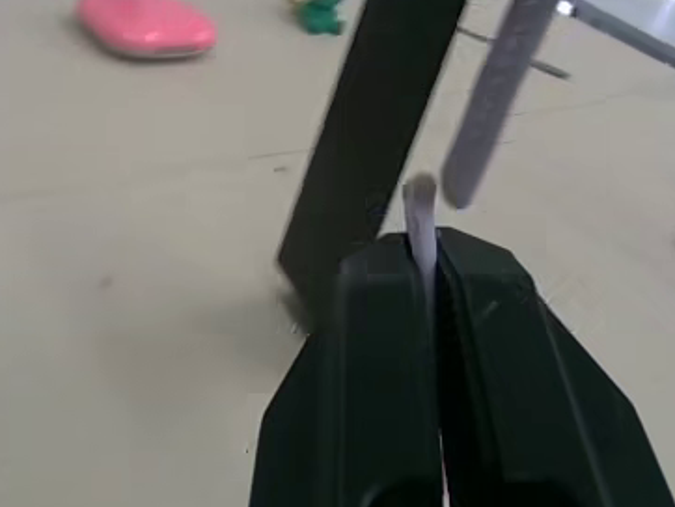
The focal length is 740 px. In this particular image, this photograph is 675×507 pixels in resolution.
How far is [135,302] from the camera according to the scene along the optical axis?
0.914ft

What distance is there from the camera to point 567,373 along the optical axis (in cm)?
6.8

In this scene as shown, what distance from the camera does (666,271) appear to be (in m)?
0.40

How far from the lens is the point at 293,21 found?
1.882ft

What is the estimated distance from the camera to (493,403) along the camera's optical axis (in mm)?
64

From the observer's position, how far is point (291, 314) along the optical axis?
293 millimetres

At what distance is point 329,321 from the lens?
7.4 cm

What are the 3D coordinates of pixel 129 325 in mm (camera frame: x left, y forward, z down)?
(75, 270, 25)

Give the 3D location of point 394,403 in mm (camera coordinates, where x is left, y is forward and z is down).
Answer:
(-5, 64, 13)

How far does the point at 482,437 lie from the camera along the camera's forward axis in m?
0.06

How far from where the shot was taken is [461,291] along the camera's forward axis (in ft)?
0.25
